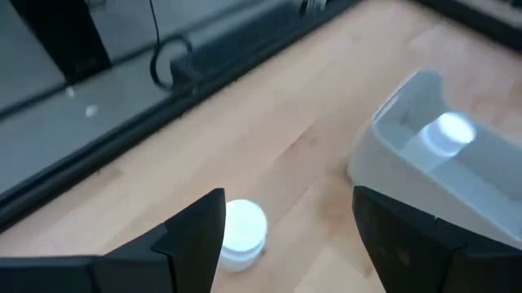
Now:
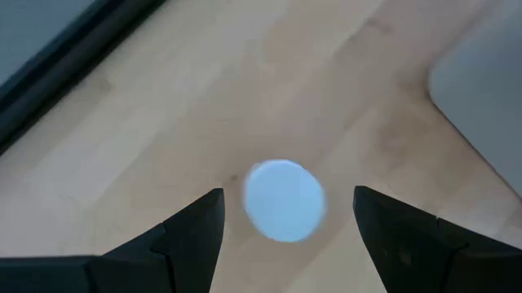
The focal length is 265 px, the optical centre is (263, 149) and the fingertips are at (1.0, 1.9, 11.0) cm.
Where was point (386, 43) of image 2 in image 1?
[314, 149]
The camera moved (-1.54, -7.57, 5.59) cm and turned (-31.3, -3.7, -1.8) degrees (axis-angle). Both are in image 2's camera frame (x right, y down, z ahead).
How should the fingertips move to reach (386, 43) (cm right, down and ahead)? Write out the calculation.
In image 1: (314, 149)
Lens distortion: small
With the camera's turn undone = (314, 149) rotated by (31.3, 3.7, 1.8) degrees = (345, -11)
Shift in y = -11 - 43 = -54 px
Pixels from centre = -11 - 149 = -160 px
Depth = (focal length * move down - pixels from centre * move ahead) / shift = (265 * (-7.57) - (-160) * 5.59) / (-54) = (-2006.05 - (-894.4)) / (-54) = -1111.65 / (-54) = 20.6 cm
Right of the camera ~ 9.7 cm
Down from the camera ~ -8.4 cm
From the fingertips = (right, down, depth) - fingertips = (9.7, -8.4, 20.6) - (1.0, 1.9, 11.0) = (8.7, -10.3, 9.6) cm
Is that point where the fingertips would close? no
